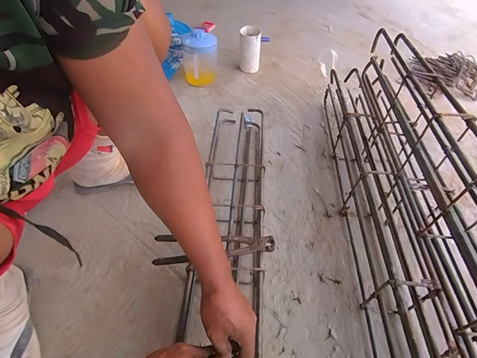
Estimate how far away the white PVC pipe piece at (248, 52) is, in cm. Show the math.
Endpoints: (250, 25), (249, 73)
True span ≈ 18.8 cm
Apparent span = sqrt((250 - 249)^2 + (73 - 25)^2) = 48 px
Focal length ≈ 270 px
Distance = focal length * true span / apparent span = 270 * 18.8 / 48 = 105.8 cm
